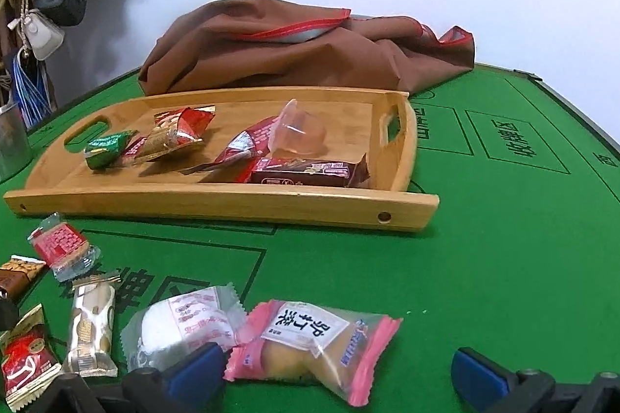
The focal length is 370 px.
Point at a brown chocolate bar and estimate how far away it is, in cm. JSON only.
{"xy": [270, 169], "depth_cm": 23.9}
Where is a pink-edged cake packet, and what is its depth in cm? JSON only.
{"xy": [335, 348], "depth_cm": 13.6}
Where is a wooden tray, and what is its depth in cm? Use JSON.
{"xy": [357, 116], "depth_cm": 36.6}
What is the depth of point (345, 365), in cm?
13.4
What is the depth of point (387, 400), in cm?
14.6
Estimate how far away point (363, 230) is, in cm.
23.4
